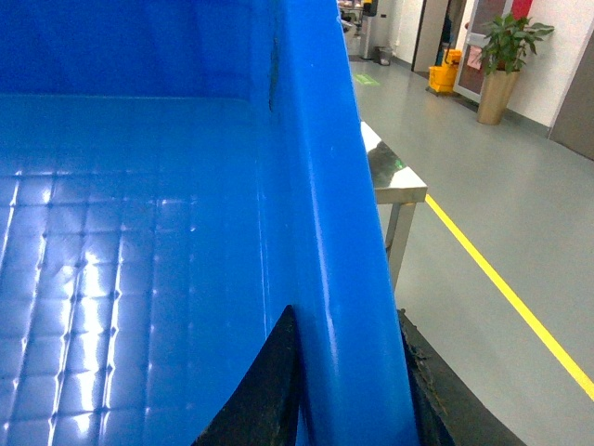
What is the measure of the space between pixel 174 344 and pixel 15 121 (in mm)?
193

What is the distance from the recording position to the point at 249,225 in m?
0.237

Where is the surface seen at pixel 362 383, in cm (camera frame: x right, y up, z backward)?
(1.1, -2.8, -6.8)

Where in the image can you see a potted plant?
[501, 56]

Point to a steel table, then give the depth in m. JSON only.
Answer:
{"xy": [394, 181], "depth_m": 0.895}

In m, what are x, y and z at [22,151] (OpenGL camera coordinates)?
(-0.186, 0.052, -0.246)

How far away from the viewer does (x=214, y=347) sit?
0.206 metres

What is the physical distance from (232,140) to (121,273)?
11.3 cm

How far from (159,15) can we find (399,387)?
0.793ft

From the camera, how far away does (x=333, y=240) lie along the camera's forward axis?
0.078m

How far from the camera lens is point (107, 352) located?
204 millimetres

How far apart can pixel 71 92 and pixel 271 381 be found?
0.928 feet

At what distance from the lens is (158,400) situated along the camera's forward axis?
194 mm

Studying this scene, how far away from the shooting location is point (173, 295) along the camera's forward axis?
219mm

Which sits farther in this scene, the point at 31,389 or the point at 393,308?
the point at 31,389

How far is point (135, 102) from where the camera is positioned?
27.0 cm

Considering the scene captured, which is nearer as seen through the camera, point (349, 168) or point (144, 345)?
point (349, 168)

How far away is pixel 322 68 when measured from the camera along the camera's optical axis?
9.6 centimetres
